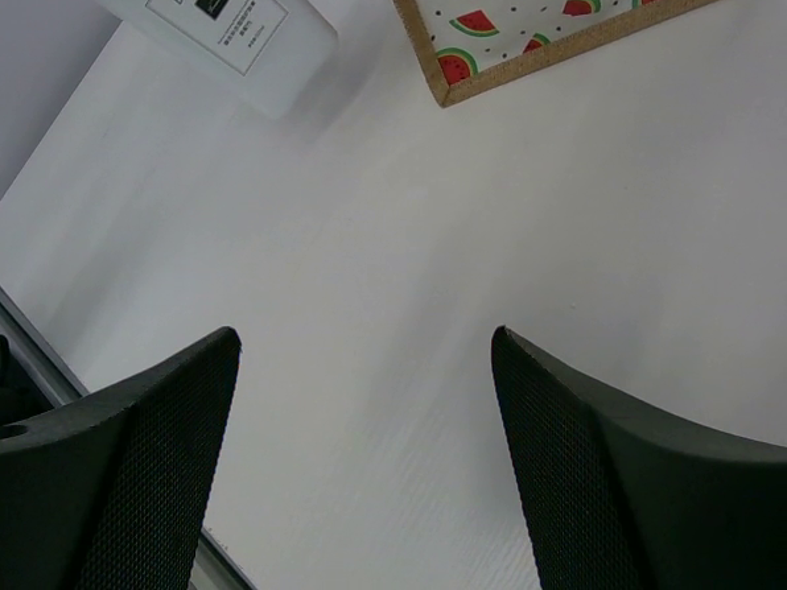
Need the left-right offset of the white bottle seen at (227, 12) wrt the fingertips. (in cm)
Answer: Left: 8.7 centimeters
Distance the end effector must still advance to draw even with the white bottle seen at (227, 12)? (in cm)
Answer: 24.6 centimeters
